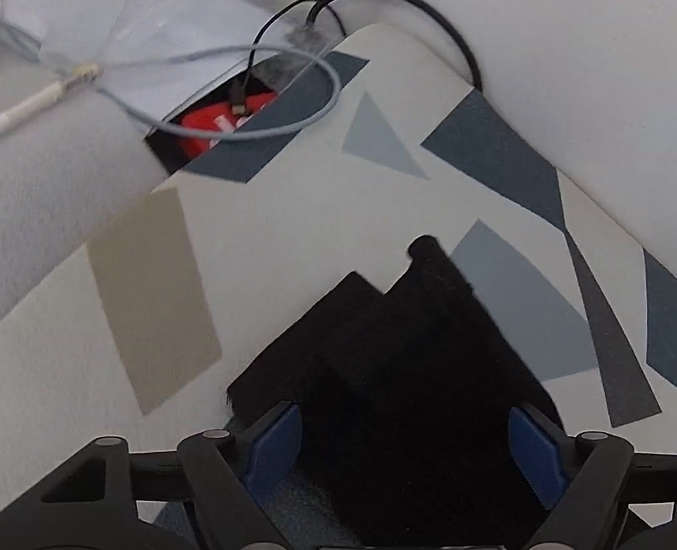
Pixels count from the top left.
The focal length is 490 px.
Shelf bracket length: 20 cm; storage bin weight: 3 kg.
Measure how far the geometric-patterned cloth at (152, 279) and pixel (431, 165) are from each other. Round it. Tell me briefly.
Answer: The 3D distance between the geometric-patterned cloth at (152, 279) and pixel (431, 165) comes to 17 centimetres.
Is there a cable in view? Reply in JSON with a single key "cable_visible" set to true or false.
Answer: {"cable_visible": true}
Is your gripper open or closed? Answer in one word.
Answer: Open
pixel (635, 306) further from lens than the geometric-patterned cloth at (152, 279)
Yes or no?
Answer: Yes
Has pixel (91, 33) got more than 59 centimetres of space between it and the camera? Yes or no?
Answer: No
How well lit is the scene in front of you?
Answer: The scene is lit well enough to make out the pattern on the surface, though the black fabric shows little detail.
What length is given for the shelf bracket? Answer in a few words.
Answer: 20 cm
